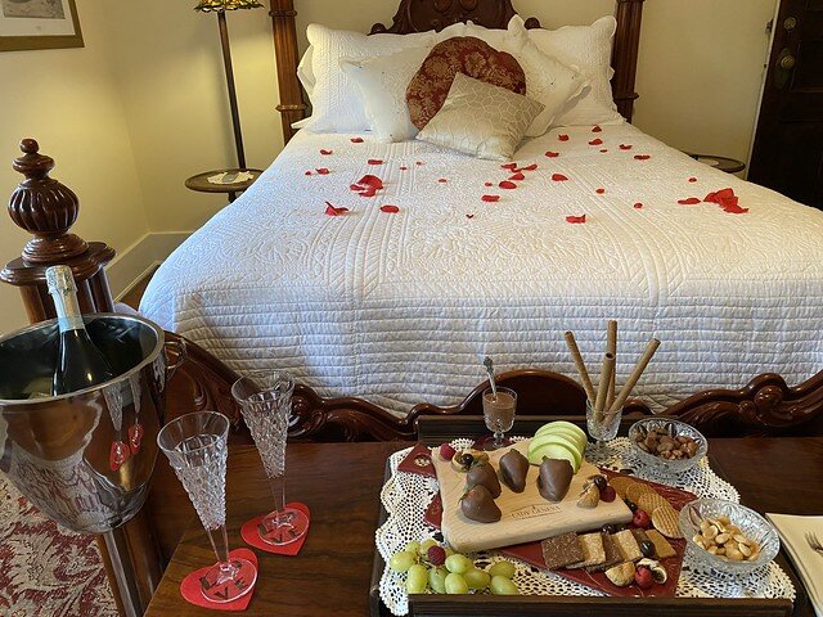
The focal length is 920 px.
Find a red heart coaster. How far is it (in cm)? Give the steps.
Position in the image: (198, 597)
Edges: (184, 598), (259, 576)
Span in pixels = sqrt((259 - 184)**2 + (598 - 576)**2) = 78 px
Real span ~ 10.5 cm
Distance from the camera = focal length * real span / span in pixels = 920 * 10.5 / 78 = 123.8 cm
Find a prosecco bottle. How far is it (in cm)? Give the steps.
Position in the image: (73, 338)
Edges: (58, 266), (84, 388)
Span in pixels = sqrt((84 - 58)**2 + (388 - 266)**2) = 125 px
Real span ~ 17.8 cm
Distance from the camera = focal length * real span / span in pixels = 920 * 17.8 / 125 = 131.0 cm
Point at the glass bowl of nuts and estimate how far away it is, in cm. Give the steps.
Position in the image: (728, 536)
Edges: (680, 518), (776, 554)
Span in pixels = sqrt((776 - 680)**2 + (554 - 518)**2) = 103 px
Real span ~ 13.8 cm
Distance from the camera = focal length * real span / span in pixels = 920 * 13.8 / 103 = 123.3 cm
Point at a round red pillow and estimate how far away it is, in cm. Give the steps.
Position in the image: (453, 64)
Edges: (406, 94), (512, 55)
Span in pixels = sqrt((512 - 406)**2 + (94 - 55)**2) = 113 px
Real span ~ 35.1 cm
Distance from the camera = focal length * real span / span in pixels = 920 * 35.1 / 113 = 285.8 cm
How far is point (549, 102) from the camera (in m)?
2.898
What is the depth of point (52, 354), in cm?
133.3
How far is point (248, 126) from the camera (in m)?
3.560
